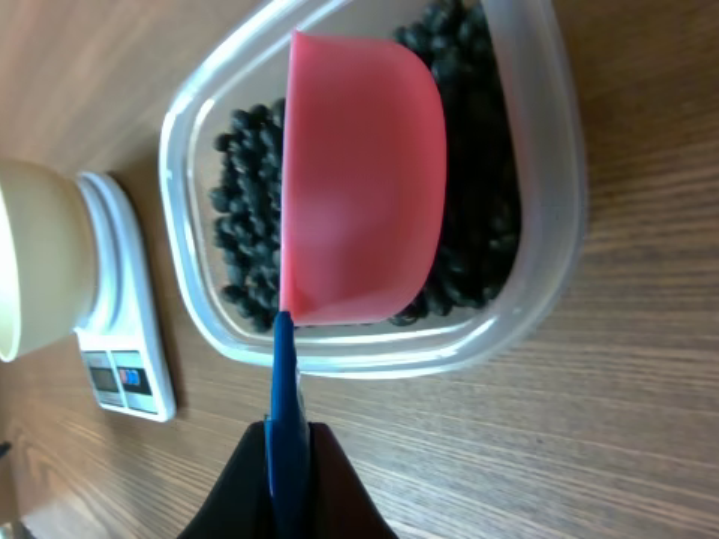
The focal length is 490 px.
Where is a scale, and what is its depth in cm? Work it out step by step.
Pixel: (119, 336)
Edge pixels: (86, 172), (134, 416)
Span in pixels = √((134 - 86)² + (416 - 172)²) = 249 px
True span ≈ 21.5 cm
Depth = focal length × true span / span in pixels = 490 × 21.5 / 249 = 42.3 cm
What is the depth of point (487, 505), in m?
0.201
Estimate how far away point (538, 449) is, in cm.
18.2
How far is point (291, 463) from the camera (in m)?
0.072
